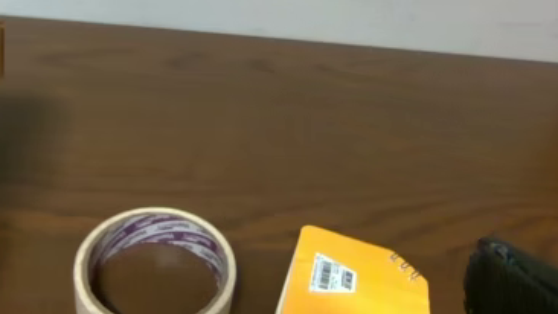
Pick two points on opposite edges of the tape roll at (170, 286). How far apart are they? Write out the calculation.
Actual size ~ 8.3 cm
Edges: (75, 286), (234, 286)
Size in pixels = 234 - 75 = 159 px
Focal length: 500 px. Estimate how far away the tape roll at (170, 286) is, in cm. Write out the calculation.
Distance = focal length * actual size / size in pixels = 500 * 8.3 / 159 = 26.1 cm
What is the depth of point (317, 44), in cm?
62.9
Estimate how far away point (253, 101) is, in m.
0.490
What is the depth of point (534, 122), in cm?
51.7
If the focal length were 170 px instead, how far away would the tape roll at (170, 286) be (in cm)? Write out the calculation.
Distance = focal length * actual size / size in pixels = 170 * 8.3 / 159 = 8.9 cm
